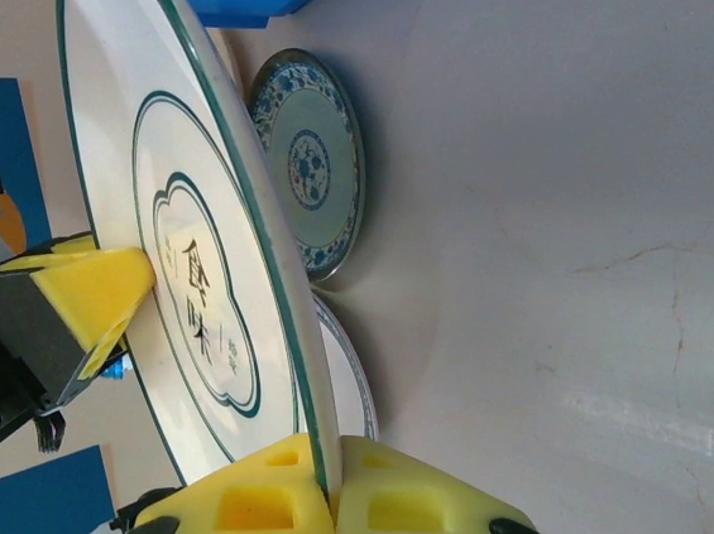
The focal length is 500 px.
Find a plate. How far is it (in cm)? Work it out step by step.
Position in the image: (302, 114)
Endpoints: (281, 52), (349, 250)
Apparent size = √((349 − 281)² + (250 − 52)²) = 209 px
Actual size ≈ 13.5 cm
Depth = focal length × actual size / apparent size = 500 × 13.5 / 209 = 32.3 cm
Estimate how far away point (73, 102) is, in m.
0.18
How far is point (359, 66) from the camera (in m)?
0.28
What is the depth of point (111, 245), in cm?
20.7
